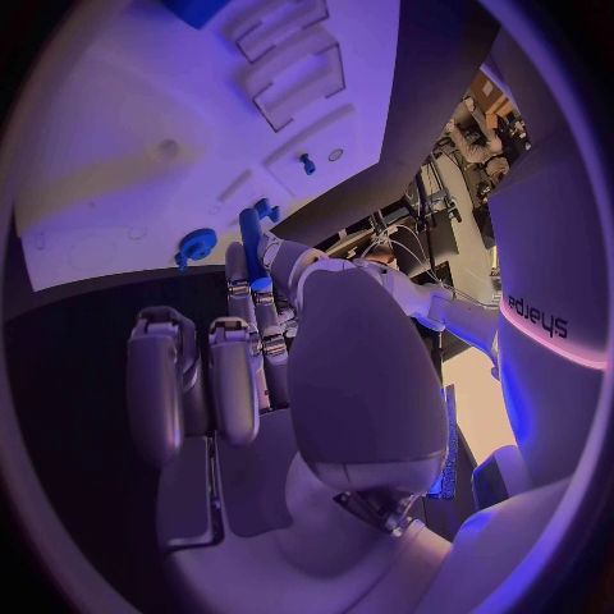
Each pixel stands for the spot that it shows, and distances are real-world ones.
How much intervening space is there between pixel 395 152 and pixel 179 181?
35.9 centimetres

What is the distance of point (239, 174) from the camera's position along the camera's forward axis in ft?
0.540

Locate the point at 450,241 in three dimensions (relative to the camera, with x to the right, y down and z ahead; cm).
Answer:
(130.6, -46.1, 114.2)

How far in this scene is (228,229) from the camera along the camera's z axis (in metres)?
0.260

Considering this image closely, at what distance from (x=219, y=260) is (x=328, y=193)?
257mm

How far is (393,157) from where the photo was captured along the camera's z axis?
0.273 m

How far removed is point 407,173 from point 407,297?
0.905 feet

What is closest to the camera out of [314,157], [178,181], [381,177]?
[178,181]

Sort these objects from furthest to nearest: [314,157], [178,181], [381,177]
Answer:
[381,177] > [314,157] > [178,181]

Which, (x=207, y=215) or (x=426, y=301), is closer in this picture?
(x=207, y=215)

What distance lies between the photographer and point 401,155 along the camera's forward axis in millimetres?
270

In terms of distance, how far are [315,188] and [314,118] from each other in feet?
0.455

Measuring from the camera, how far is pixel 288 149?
0.158m

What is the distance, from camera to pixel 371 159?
0.245m

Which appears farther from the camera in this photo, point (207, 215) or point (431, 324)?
point (431, 324)

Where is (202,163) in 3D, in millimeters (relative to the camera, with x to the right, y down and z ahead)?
(-92, -107, 124)

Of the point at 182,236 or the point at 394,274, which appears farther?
the point at 394,274

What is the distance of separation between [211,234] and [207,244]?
1.6cm

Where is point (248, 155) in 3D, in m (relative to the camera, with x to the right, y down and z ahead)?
(-0.054, -0.124, 0.146)

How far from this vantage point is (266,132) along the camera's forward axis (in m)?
0.130

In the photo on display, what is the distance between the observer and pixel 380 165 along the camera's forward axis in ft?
0.949

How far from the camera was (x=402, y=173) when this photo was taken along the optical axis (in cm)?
35.6

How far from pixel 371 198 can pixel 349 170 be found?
10.15 inches
